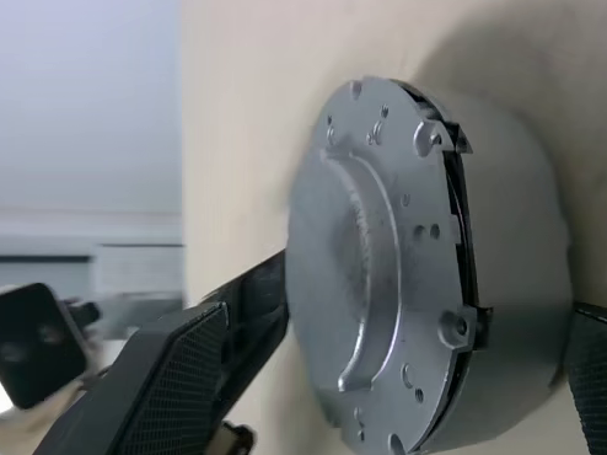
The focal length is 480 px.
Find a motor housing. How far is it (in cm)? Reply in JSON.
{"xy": [504, 276], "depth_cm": 8.0}
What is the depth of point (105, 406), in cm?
6.1
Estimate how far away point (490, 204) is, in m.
0.08
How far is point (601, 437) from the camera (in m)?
0.08
